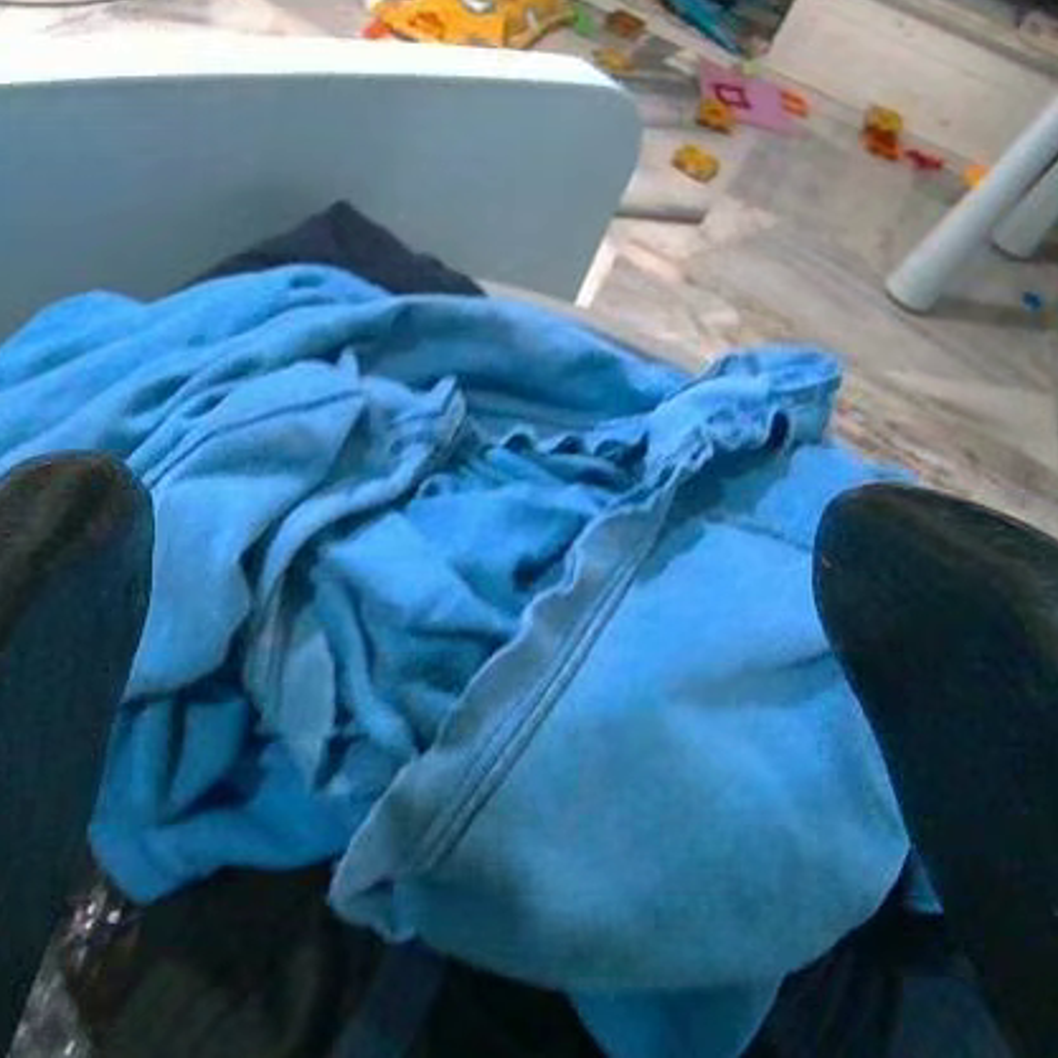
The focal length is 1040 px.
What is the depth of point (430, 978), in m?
0.20
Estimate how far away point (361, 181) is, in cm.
38.8
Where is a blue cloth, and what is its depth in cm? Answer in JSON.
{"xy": [485, 650], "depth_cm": 19.8}
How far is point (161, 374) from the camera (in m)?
0.23
